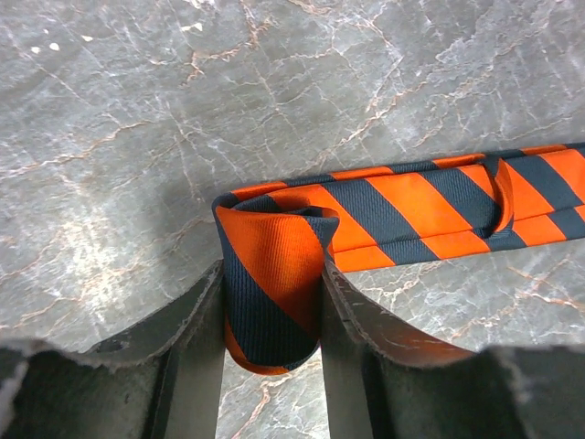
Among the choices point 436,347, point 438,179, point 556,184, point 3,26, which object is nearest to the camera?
point 436,347

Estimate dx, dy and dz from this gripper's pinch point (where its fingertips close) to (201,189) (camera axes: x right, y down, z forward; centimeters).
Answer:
(-3.5, -3.3, 3.3)

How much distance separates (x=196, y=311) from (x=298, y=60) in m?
0.140

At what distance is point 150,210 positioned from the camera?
17.6 cm

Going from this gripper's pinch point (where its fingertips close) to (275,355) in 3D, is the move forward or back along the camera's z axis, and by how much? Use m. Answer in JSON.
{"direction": "back", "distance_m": 0.026}

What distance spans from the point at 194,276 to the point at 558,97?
0.776ft

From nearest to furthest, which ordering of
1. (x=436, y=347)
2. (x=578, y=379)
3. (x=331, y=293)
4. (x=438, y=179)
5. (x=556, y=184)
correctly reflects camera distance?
1. (x=578, y=379)
2. (x=436, y=347)
3. (x=331, y=293)
4. (x=438, y=179)
5. (x=556, y=184)

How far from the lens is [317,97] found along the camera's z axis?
0.195 meters

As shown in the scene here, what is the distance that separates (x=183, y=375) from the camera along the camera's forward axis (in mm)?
69

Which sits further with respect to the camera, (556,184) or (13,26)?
(556,184)

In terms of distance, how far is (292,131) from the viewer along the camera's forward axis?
0.633 feet

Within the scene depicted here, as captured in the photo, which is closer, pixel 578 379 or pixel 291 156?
pixel 578 379

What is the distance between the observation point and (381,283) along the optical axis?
0.215 m

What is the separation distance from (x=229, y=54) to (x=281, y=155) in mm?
52

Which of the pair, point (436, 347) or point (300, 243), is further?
point (300, 243)

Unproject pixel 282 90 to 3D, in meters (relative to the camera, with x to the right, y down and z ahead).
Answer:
(-0.005, -0.062, 0.190)

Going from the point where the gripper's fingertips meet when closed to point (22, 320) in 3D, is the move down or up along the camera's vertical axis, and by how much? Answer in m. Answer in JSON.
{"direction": "down", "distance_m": 0.024}

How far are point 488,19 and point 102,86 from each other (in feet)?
0.674

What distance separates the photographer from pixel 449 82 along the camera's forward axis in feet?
0.714

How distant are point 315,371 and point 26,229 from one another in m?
0.153

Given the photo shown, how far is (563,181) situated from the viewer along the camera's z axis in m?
0.231

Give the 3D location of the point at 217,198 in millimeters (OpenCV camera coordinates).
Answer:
(-33, -9, 173)

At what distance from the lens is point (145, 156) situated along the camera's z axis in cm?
17.3

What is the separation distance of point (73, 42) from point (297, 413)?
204 mm

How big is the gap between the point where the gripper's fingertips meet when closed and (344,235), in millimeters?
57

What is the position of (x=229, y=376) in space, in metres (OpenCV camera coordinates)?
(-0.031, 0.077, 0.193)

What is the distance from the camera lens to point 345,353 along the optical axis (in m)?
0.084
